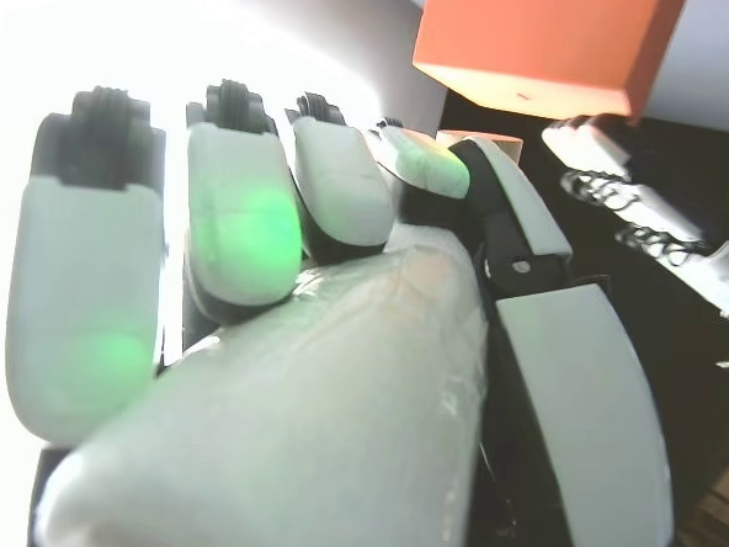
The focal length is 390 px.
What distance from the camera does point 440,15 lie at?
0.177 metres

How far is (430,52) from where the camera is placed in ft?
0.599

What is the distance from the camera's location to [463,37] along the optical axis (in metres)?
0.172

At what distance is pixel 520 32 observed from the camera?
0.158m

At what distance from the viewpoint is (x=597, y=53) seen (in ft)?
0.471

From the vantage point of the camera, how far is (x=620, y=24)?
13.9 cm

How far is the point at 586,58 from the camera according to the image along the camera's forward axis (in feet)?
0.478

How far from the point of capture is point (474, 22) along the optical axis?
6.63 inches
